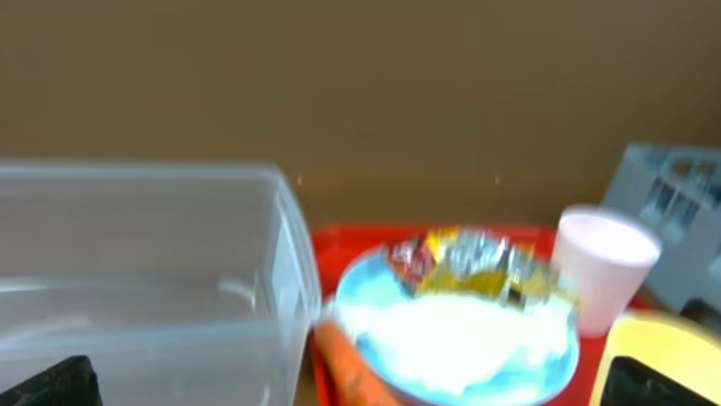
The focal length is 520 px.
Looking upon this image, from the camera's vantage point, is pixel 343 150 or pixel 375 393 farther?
pixel 343 150

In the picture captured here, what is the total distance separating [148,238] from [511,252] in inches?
11.07

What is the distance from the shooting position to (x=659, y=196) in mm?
518

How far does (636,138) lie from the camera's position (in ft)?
2.388

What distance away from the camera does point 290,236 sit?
352 mm

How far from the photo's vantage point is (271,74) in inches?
22.90

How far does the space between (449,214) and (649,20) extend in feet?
1.161

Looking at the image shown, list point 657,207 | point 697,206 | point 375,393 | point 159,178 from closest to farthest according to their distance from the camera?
point 375,393 → point 159,178 → point 697,206 → point 657,207

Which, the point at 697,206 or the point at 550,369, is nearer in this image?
the point at 550,369

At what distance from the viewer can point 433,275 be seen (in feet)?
1.304

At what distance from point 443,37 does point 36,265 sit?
468 millimetres

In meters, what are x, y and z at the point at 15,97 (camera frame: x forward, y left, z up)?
(0.539, 0.364, 0.111)

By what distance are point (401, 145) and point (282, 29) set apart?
0.202 metres

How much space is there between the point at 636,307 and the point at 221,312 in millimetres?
370

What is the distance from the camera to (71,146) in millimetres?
576

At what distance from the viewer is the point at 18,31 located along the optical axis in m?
0.510

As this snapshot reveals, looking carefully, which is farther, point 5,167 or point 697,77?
point 697,77

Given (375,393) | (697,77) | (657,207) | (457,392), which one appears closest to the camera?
(375,393)

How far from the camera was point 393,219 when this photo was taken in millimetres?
580

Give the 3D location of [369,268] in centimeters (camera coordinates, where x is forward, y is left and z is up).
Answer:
(44.9, -0.8, -5.7)

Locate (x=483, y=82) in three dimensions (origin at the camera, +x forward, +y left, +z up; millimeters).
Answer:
(638, -151, 147)

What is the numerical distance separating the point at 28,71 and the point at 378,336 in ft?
1.502

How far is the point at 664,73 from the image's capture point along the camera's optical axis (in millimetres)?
686
